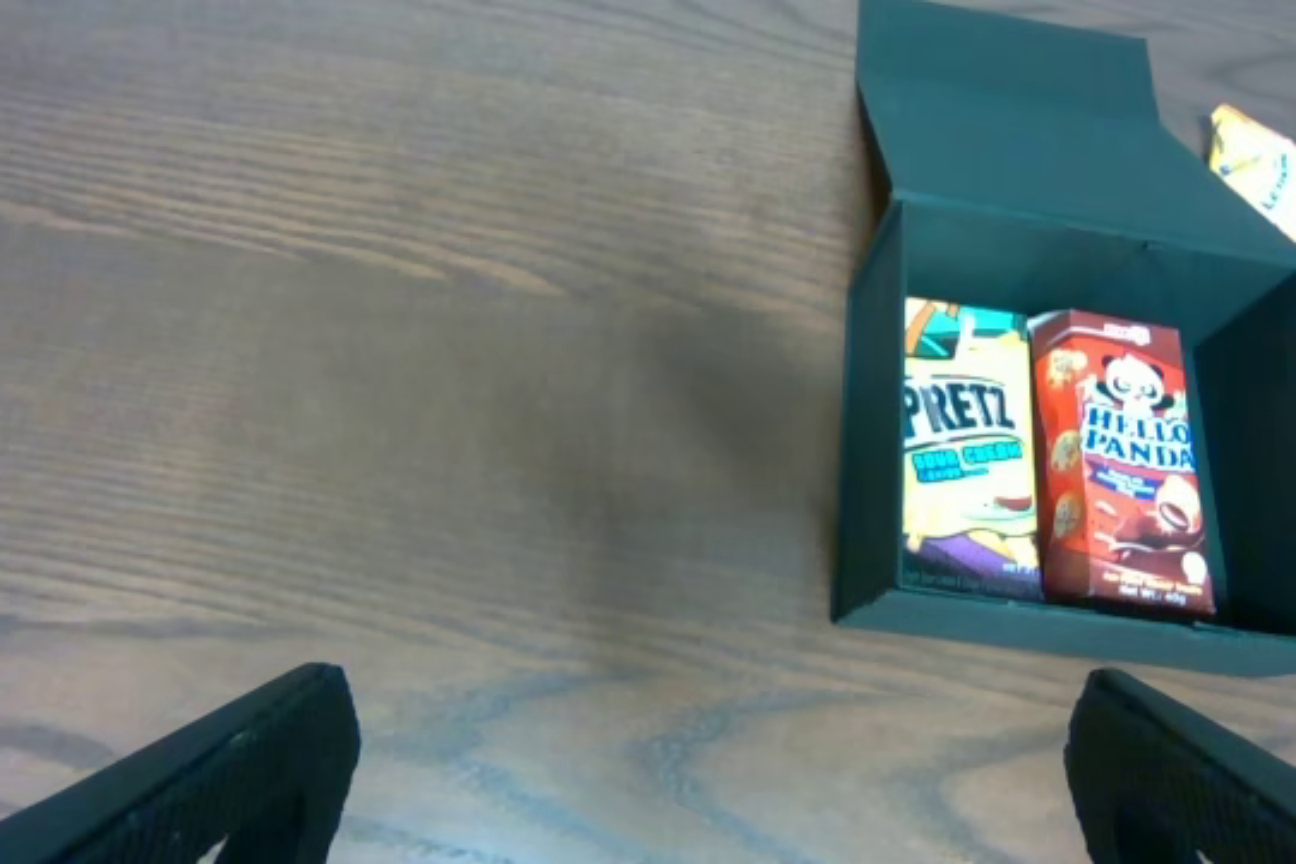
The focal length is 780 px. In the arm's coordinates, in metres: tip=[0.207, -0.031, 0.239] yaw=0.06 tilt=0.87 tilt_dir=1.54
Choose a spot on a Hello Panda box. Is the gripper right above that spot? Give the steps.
Hello Panda box: at (1124, 560)
Where the gripper would land: (633, 754)
Offset right in the image ≈ 0.200 m
Offset up in the image ≈ 0.077 m
Image right, in the arm's axes = (cos(yaw), sin(yaw)) = (cos(0.06), sin(0.06)) = (0.998, 0.060)
Image up, in the arm's axes = (-sin(yaw), cos(yaw)) = (-0.060, 0.998)
Move = offset right · image right + offset up · image up = 0.200 · (0.998, 0.060) + 0.077 · (-0.060, 0.998) = (0.195, 0.089) m
New position = tip + move = (0.207, -0.031) + (0.195, 0.089) = (0.402, 0.058) m
Length of the move = √(0.195² + 0.089²) = 0.214 m
Lined up (within 0.02 m)? 0.214 ≥ 0.02, so no
